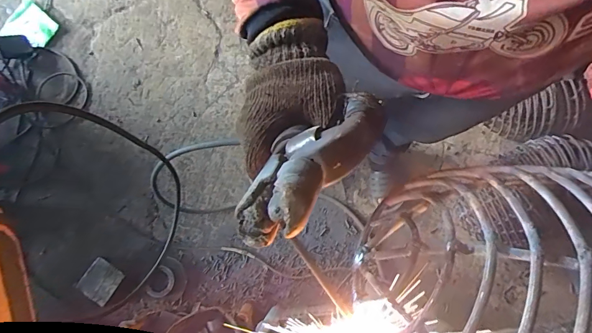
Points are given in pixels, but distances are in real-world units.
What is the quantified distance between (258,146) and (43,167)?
117.2 centimetres

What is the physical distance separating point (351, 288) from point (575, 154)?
1.089 metres

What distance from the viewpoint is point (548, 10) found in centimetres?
20.0

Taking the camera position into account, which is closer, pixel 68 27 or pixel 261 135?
pixel 261 135

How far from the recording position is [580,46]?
0.776 ft

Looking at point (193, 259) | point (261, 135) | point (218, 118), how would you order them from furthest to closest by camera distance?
point (218, 118), point (193, 259), point (261, 135)

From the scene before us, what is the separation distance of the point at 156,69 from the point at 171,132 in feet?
0.749

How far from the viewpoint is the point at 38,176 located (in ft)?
3.829

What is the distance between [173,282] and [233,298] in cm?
17.6

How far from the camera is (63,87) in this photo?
4.117 ft

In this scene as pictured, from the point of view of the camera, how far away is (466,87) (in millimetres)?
295

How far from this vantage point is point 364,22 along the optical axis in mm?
288

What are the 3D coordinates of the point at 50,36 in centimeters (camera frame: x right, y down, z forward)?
(-85.7, -45.3, 132.8)

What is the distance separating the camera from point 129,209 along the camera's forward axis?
3.793ft

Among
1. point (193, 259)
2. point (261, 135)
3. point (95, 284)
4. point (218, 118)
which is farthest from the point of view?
point (218, 118)

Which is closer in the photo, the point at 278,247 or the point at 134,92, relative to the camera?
the point at 278,247

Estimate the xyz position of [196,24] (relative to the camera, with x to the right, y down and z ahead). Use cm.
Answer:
(-34.2, -49.0, 131.0)

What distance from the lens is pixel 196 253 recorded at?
3.674 ft

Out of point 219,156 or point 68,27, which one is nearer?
point 219,156

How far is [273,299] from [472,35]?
0.977 meters

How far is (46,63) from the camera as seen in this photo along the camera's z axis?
1.279m

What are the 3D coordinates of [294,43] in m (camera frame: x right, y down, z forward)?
(-0.001, -0.100, 0.309)

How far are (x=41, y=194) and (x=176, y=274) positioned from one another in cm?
49.1
